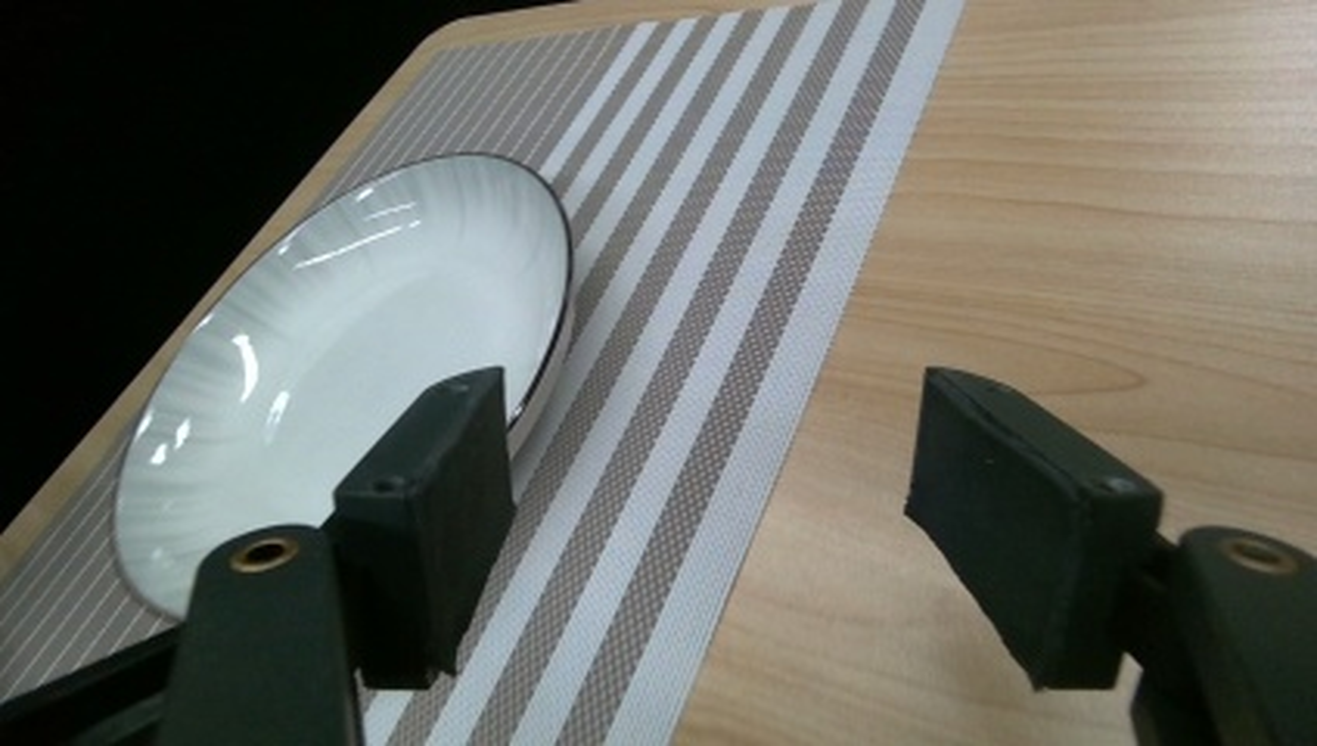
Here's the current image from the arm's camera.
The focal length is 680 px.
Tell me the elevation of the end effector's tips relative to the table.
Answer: roughly 6.3 centimetres
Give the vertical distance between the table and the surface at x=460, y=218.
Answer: roughly 1.6 centimetres
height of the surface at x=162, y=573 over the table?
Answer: roughly 2.7 centimetres
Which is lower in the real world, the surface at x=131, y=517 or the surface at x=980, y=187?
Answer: the surface at x=980, y=187
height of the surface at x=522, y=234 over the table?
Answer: roughly 1.5 centimetres
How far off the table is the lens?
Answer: roughly 15.5 centimetres
